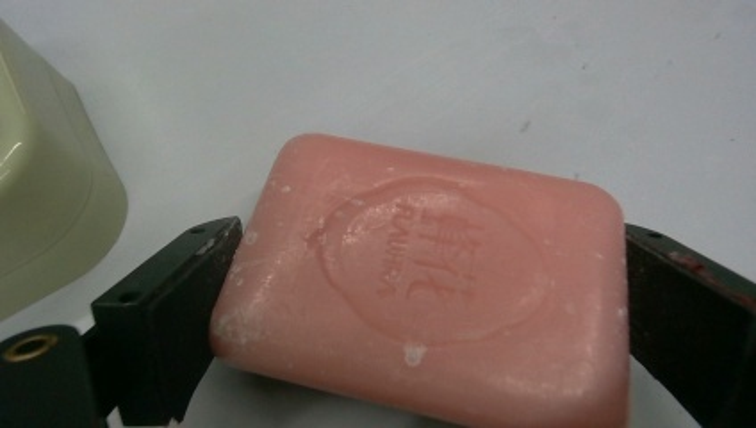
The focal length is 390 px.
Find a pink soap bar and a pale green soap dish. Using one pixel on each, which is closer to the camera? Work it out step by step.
Pink soap bar: at (423, 296), depth ≈ 6.5 cm
Pale green soap dish: at (61, 188), depth ≈ 8.7 cm
Depths: 6.5 < 8.7
Answer: pink soap bar
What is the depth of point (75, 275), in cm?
9.9
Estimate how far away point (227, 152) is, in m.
0.12
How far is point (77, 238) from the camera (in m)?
0.09
